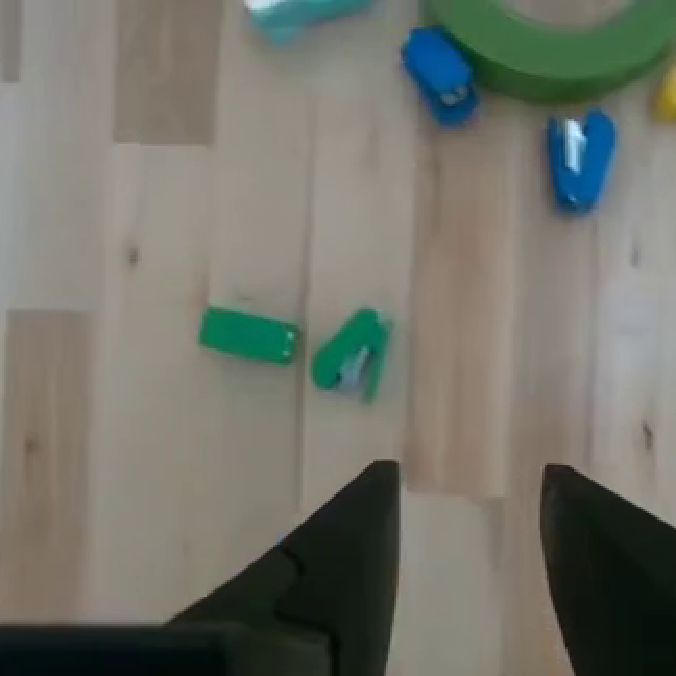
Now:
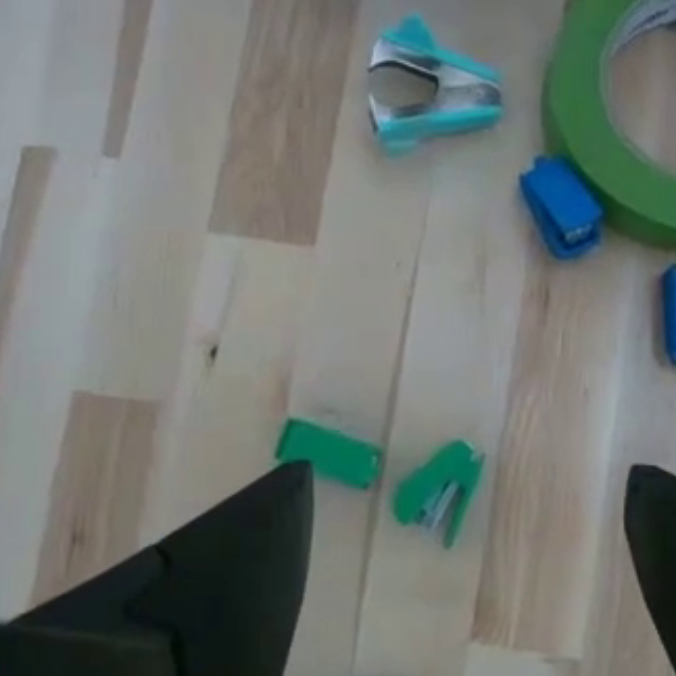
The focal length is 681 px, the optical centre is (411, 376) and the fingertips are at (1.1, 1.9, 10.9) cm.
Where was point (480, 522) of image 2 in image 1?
[400, 377]
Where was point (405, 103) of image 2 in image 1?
out of view
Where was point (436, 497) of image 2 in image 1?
[351, 361]
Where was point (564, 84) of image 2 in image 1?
out of view
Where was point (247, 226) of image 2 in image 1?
[149, 132]
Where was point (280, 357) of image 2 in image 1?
[196, 254]
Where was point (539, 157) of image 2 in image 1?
[414, 27]
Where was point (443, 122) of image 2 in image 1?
[321, 2]
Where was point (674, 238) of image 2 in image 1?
[552, 92]
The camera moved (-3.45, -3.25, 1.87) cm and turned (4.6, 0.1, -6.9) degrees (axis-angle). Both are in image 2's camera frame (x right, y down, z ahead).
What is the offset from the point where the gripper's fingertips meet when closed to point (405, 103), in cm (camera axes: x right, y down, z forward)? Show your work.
Match in image 1: out of view, so can't triangulate
Estimated depth: about 27.0 cm
Right of the camera = (x - centre x) * depth / focal length = (405 - 411) * 27.0 / 681 = -0.2 cm
Down from the camera = (y - centre y) * depth / focal length = (103 - 376) * 27.0 / 681 = -10.8 cm
Offset = (right, down, depth) - fingertips = (-0.2, -10.8, 27.0) - (1.1, 1.9, 10.9) = (-1.3, -12.7, 16.1) cm
Between the fingers? no
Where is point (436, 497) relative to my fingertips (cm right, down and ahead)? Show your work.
Match in image 1: (351, 361)
Lens distortion: small
With the camera's turn undone = (351, 361) rotated by (-4.6, -0.1, 6.9) degrees = (349, 408)
Disparity in y = 408 - 497 = -89 px
Pixels from centre = 408 - 376 = 32 px
Depth = (focal length * move down - pixels from centre * move ahead) / disparity = (681 * (-3.25) - 32 * 1.87) / (-89) = (-2213.25 - 59.84) / (-89) = -2273.09 / (-89) = 25.5 cm
Right of the camera = (x - centre x) * depth / focal length = (436 - 411) * 25.5 / 681 = 0.9 cm
Down from the camera = (y - centre y) * depth / focal length = (497 - 376) * 25.5 / 681 = 4.5 cm
Offset = (right, down, depth) - fingertips = (0.9, 4.5, 25.5) - (1.1, 1.9, 10.9) = (-0.2, 2.6, 14.6) cm
Between the fingers? no
